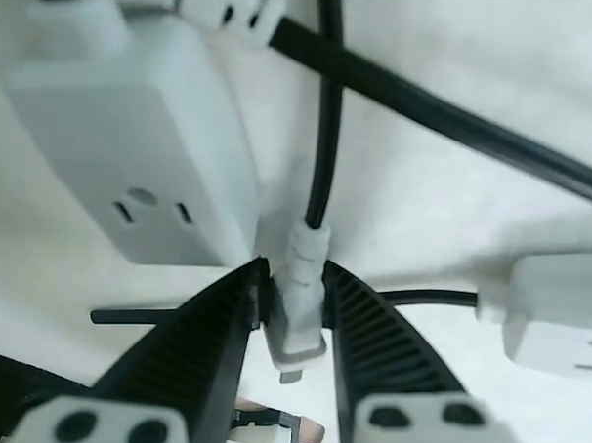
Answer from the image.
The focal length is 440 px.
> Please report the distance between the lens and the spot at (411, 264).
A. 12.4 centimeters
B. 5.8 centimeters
A
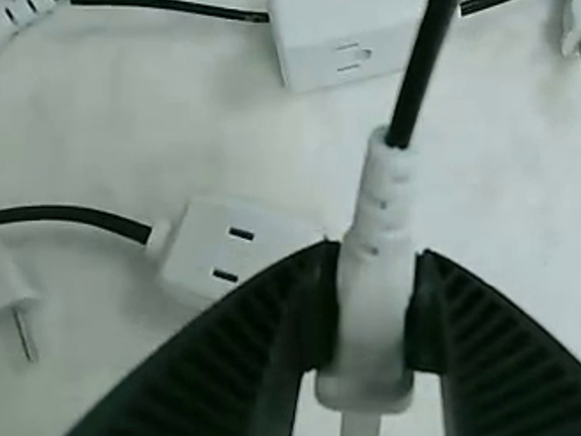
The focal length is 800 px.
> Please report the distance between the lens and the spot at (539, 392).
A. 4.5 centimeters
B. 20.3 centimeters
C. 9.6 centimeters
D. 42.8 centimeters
C
